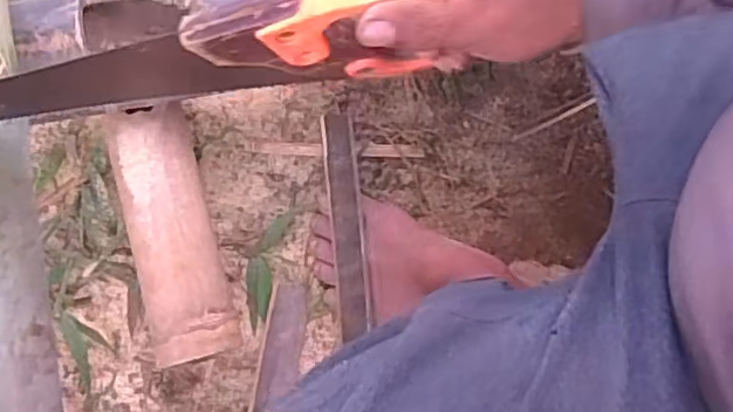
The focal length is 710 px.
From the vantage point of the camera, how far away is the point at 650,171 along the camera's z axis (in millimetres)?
443

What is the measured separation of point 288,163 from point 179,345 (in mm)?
195

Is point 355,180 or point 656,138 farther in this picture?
point 355,180

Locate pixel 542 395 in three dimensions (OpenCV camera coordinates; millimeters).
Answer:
(67, 72, 286)

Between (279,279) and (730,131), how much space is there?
379 mm

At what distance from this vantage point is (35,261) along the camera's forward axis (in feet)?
1.38

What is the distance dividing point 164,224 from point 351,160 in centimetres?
17.2

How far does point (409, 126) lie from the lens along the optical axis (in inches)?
25.83

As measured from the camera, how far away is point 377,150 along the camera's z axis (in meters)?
0.65

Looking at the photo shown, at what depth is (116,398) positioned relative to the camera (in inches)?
23.30

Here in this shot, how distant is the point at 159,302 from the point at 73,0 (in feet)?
0.79

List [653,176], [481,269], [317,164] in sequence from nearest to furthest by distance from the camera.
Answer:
[653,176] < [481,269] < [317,164]

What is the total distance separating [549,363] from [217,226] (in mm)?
393

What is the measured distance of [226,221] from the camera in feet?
2.08

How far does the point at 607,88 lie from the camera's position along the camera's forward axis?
19.83 inches

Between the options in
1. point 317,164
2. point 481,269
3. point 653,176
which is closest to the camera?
point 653,176

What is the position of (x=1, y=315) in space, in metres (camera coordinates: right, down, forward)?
(-0.210, 0.063, 0.396)

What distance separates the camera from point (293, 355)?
2.011ft

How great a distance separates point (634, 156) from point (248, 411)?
36.3cm

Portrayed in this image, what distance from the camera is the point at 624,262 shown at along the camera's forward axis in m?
0.40

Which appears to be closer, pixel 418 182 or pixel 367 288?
pixel 367 288

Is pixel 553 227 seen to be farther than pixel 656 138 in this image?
Yes

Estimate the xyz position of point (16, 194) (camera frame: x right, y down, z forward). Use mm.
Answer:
(-214, -6, 415)
